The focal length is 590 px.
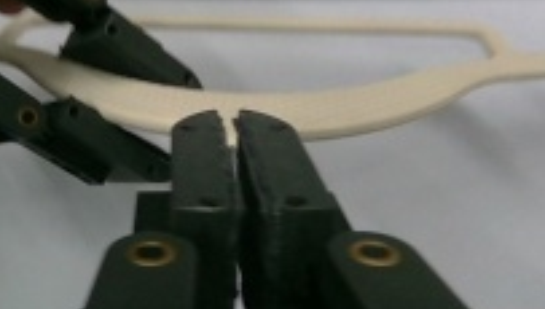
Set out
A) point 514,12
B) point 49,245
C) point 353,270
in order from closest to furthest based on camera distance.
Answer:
point 353,270, point 49,245, point 514,12

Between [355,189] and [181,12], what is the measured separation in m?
0.098

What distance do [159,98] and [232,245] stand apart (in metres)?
0.076

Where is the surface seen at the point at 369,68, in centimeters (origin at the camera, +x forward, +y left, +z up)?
(21.7, -3.4, 3.1)

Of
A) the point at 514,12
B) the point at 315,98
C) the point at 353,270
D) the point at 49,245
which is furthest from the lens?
the point at 514,12

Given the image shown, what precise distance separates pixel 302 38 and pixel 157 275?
17.1cm

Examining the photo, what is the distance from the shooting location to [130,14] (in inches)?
8.90

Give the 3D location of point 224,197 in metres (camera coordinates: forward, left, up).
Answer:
(0.076, 0.006, -0.006)

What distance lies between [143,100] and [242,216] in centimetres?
6.9

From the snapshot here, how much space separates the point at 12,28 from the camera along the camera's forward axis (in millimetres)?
219

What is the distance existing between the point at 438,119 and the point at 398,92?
0.065m

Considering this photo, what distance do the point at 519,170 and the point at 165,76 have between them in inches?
4.62

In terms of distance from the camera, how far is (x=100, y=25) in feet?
0.479

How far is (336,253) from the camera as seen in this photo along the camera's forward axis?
2.77 inches

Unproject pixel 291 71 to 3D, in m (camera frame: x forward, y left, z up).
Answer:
(0.215, -0.006, 0.031)

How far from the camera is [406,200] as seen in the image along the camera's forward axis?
19.2 centimetres

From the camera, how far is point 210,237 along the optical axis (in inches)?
2.90

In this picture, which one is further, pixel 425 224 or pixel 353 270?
pixel 425 224

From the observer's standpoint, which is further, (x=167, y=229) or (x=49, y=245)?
(x=49, y=245)

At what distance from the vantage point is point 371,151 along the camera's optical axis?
0.656 ft

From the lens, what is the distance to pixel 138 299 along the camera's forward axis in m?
0.060

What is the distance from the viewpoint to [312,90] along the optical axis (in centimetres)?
21.1

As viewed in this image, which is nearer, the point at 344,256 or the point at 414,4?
the point at 344,256
